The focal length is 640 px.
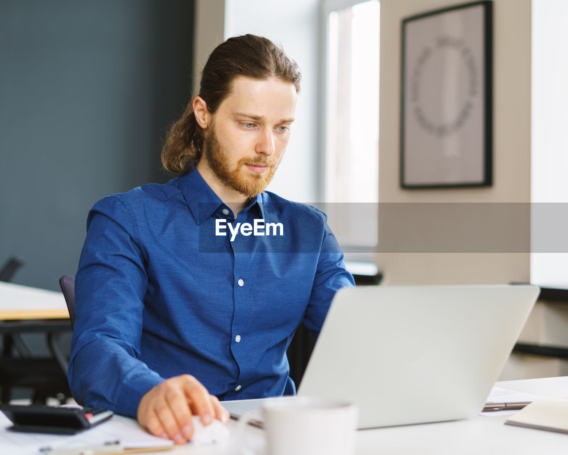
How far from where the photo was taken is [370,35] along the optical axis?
3383 mm

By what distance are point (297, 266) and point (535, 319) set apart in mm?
1306

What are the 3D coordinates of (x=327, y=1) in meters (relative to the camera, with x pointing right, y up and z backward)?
(0.24, 1.27, -3.59)

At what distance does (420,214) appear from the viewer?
276 cm

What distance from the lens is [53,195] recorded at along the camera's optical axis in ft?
12.8

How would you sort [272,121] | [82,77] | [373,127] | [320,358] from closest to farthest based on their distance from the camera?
[320,358], [272,121], [373,127], [82,77]

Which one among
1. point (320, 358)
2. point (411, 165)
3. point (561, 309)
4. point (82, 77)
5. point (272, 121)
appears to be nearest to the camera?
point (320, 358)

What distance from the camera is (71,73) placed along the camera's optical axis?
12.9 feet

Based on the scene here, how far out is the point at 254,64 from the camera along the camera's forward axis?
140 cm

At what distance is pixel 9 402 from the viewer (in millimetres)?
2994

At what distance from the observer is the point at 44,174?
3.86 meters

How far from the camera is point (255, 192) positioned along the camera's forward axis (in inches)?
54.5

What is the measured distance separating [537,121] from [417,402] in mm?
1773

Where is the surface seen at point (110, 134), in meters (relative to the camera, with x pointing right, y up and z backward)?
(-1.11, 0.59, -4.07)

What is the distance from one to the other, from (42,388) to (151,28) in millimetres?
2552

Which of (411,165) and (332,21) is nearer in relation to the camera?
(411,165)

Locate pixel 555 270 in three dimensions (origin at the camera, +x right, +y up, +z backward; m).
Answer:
(1.01, -0.16, -2.38)

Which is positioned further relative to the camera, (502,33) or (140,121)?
(140,121)

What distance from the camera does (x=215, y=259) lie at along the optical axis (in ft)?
4.30

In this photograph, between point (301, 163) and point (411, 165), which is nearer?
point (411, 165)

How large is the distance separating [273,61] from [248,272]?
47 centimetres

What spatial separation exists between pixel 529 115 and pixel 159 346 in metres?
1.67

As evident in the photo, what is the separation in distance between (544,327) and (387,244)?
0.82 metres
